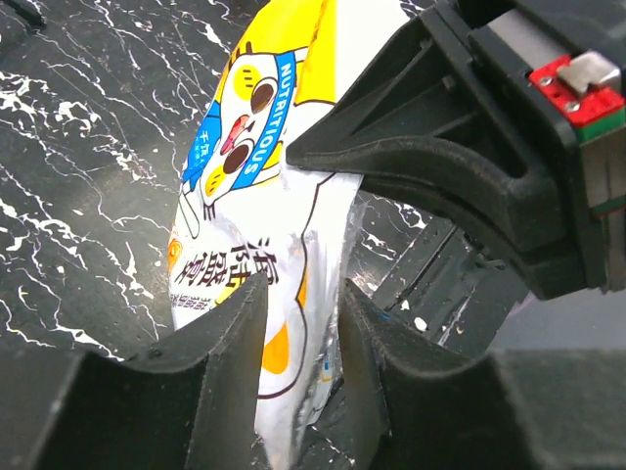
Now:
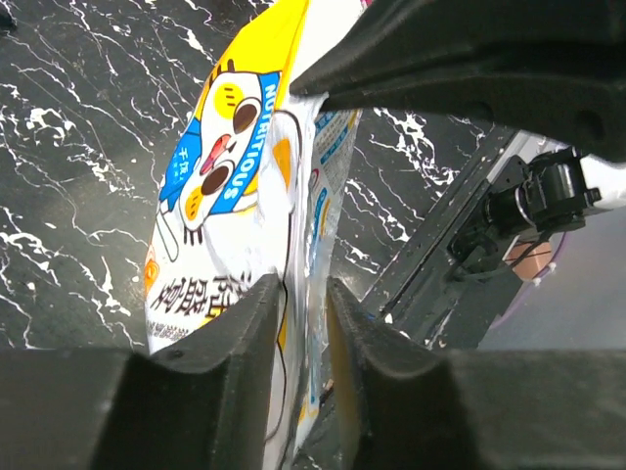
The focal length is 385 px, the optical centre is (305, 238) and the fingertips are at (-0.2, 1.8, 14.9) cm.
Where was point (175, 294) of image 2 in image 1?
[197, 268]
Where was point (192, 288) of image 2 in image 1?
[213, 261]
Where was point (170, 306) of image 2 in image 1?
[193, 279]
